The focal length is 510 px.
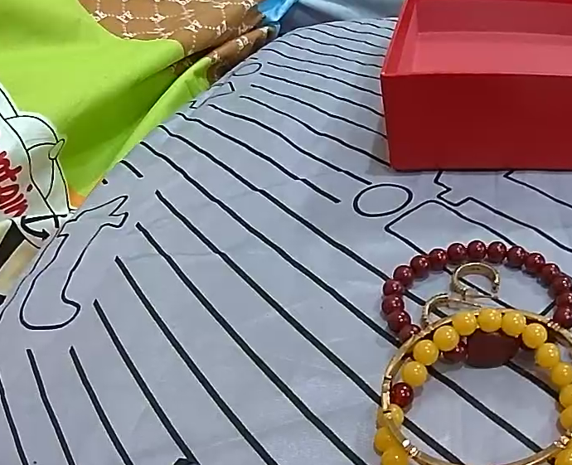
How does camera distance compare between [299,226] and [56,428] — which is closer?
[56,428]

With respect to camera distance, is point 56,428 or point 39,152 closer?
point 56,428

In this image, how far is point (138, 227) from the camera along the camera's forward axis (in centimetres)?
25.2

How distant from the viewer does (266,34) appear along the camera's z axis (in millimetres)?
533

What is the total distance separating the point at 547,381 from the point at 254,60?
37.5 cm

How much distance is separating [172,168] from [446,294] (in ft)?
0.605

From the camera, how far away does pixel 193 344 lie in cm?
18.2

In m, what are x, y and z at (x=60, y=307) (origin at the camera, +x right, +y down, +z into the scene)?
(-0.105, 0.030, 0.218)

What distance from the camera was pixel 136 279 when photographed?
0.219m

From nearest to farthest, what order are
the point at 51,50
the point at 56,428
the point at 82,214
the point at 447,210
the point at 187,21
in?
the point at 56,428 → the point at 447,210 → the point at 82,214 → the point at 51,50 → the point at 187,21

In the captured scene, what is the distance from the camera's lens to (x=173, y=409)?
0.528 ft

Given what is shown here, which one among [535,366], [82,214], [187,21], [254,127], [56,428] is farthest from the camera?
[187,21]

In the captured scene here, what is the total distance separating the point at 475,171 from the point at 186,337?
0.151 meters

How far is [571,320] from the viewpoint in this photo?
5.65 inches

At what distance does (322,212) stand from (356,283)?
0.165ft

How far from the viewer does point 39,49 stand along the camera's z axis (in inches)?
14.02

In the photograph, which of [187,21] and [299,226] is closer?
[299,226]

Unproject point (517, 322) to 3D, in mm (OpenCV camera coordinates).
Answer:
(69, 26, 139)

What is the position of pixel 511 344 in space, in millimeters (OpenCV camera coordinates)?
(69, 34, 142)

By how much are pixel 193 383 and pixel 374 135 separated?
0.171 m

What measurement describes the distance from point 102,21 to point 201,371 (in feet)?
1.232

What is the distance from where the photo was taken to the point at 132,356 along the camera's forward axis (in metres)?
0.184

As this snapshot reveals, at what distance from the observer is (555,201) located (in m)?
0.199
